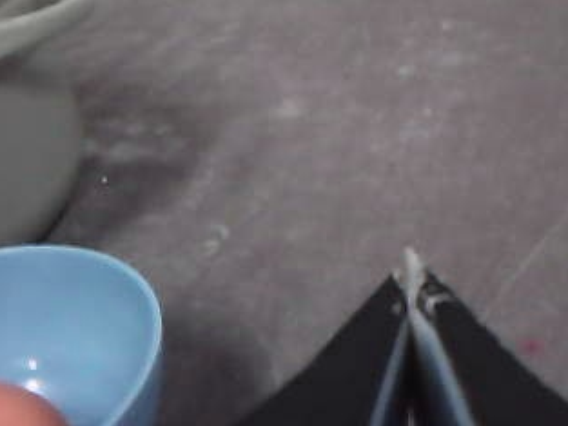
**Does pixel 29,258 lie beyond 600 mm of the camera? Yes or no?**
no

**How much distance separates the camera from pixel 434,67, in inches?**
21.1 in

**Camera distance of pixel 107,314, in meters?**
0.309 m

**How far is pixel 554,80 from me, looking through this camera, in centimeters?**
49.7 cm

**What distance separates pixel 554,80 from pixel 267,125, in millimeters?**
183 mm

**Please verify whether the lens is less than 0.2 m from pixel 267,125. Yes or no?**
no

